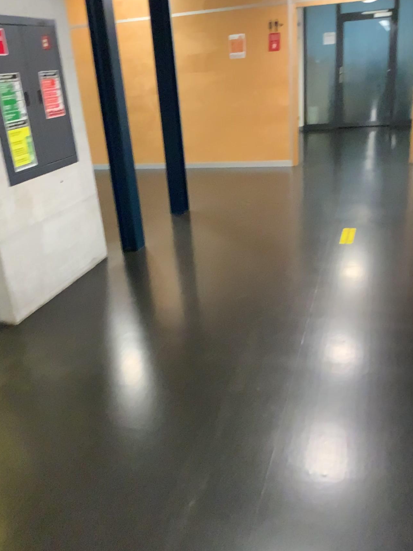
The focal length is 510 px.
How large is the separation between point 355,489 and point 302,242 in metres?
2.62

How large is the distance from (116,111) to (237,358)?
7.94 ft

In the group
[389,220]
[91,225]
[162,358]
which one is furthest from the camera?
[389,220]

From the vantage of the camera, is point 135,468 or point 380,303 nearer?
point 135,468

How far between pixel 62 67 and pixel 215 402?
263 centimetres

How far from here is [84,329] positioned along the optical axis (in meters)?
3.15

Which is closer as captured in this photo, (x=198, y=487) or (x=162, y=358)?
(x=198, y=487)

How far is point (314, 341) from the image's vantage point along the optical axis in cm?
279

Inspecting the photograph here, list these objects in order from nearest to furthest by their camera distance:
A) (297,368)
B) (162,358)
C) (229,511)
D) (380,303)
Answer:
1. (229,511)
2. (297,368)
3. (162,358)
4. (380,303)

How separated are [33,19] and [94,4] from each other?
0.62 m

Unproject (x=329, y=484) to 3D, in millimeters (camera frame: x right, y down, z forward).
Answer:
(443, 754, 1858)

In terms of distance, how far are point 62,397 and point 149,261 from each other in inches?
69.6

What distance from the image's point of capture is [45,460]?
2100 millimetres

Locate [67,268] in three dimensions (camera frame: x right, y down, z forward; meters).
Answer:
(-1.04, -0.05, 3.83)

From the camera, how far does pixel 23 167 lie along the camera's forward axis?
10.7 ft

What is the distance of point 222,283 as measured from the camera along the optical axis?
3.60 m

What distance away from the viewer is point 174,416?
7.51 ft

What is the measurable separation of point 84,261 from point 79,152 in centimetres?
84

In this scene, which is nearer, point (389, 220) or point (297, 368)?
point (297, 368)

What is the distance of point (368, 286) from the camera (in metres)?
3.36

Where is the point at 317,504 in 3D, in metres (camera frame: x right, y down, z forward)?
(0.38, 0.79, 1.79)

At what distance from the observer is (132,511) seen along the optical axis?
1.82m

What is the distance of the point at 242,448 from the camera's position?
2069 millimetres
